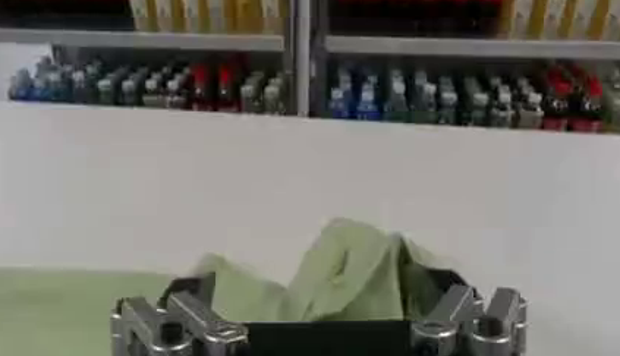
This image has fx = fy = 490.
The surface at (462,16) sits 1.24 m from the camera.
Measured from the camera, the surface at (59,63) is 1.66 m away.
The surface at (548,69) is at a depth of 1.38 m.
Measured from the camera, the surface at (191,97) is 1.40 m away.
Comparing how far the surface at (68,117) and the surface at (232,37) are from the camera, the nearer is the surface at (68,117).
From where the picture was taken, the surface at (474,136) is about 0.57 m away.
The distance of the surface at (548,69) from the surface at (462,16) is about 0.34 m.
